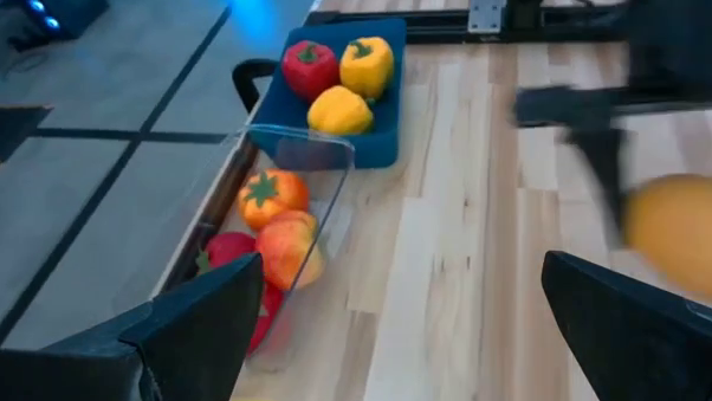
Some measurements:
please estimate depth for point (317, 283)
Use a full sentence.
Answer:
Point (317, 283) appears at a camera distance of 0.42 metres.
please estimate depth for point (30, 116)
Use a full sentence.
Answer:
Point (30, 116) appears at a camera distance of 2.32 metres.
please estimate depth for point (497, 228)
Use a full sentence.
Answer:
Point (497, 228) appears at a camera distance of 0.42 metres.
please estimate depth for point (187, 55)
Use a full sentence.
Answer:
Point (187, 55) appears at a camera distance of 2.45 metres.
please estimate depth for point (36, 122)
Use a full sentence.
Answer:
Point (36, 122) appears at a camera distance of 2.27 metres.
please estimate depth for point (327, 162)
Use a full sentence.
Answer:
Point (327, 162) appears at a camera distance of 0.50 metres.
For the log: distance between point (187, 55) and point (327, 162)? Use a full sentence.
Answer:
Point (327, 162) lies at a distance from point (187, 55) of about 2.37 metres.
